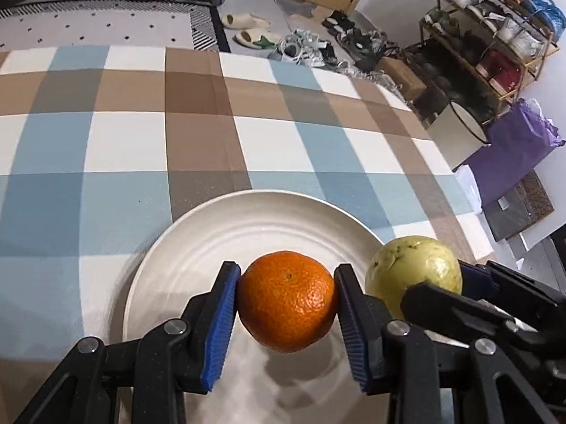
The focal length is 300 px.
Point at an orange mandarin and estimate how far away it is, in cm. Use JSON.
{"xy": [288, 308], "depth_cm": 9.6}
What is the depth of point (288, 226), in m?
0.212
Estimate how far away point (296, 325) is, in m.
0.094
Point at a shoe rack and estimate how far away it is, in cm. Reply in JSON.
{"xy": [490, 35], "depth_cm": 100.7}
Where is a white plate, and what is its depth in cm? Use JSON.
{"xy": [198, 239], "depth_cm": 17.5}
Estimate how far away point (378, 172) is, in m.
0.313
